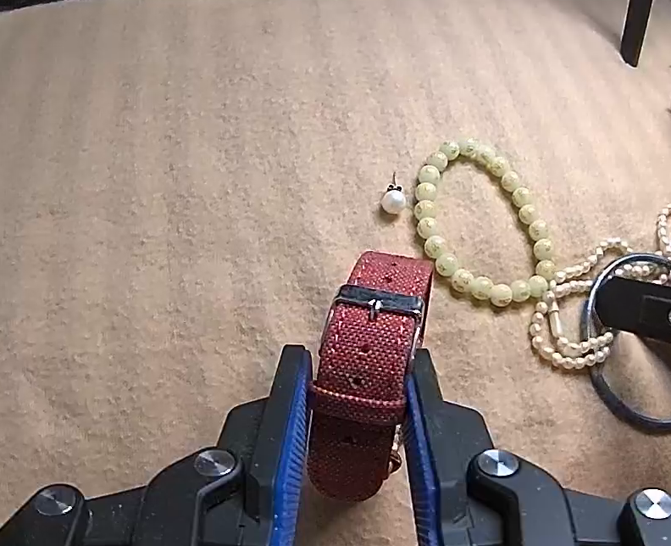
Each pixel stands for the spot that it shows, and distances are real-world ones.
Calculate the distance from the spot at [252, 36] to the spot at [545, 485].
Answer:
About 20.8cm.
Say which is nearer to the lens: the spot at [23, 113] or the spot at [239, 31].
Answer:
Going with the spot at [23, 113].
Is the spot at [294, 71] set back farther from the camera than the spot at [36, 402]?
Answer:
Yep
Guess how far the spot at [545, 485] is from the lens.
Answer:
7.4cm.
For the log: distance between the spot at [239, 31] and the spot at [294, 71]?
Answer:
3.6cm or so.
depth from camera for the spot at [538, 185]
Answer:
I'd say 19.5cm.
